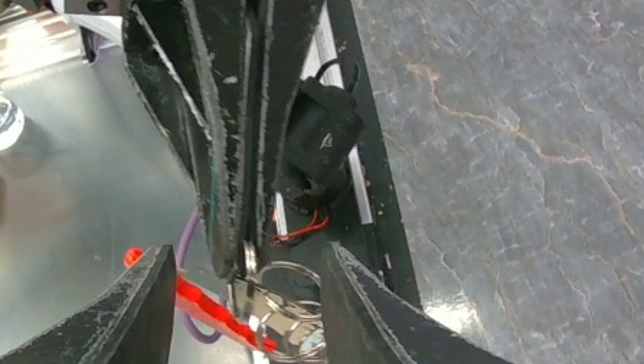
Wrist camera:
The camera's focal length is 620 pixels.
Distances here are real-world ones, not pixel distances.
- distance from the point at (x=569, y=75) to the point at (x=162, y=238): 0.429 m
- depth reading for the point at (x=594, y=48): 0.626 m
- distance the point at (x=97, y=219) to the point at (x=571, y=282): 0.462 m
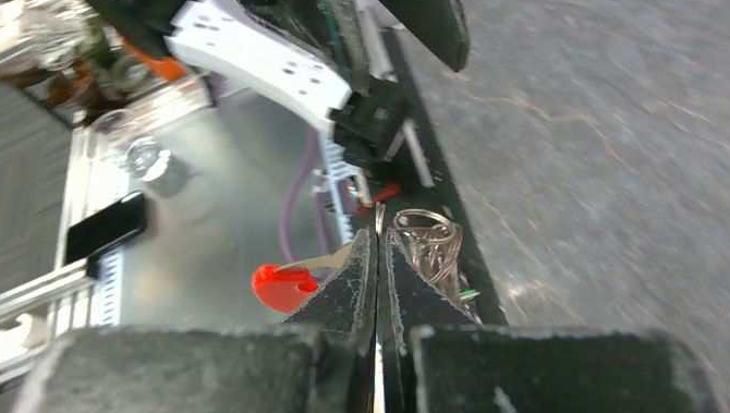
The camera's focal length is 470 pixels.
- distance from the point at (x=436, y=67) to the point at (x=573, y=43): 0.186 m
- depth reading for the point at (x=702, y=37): 0.540 m
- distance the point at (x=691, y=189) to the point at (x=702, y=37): 0.209 m
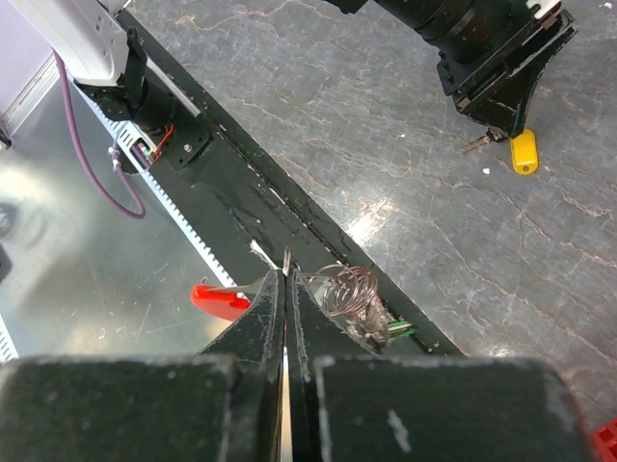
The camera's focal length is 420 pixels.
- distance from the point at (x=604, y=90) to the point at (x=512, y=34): 0.167 m
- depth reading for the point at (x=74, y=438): 0.030 m
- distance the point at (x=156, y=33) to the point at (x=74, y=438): 0.747 m
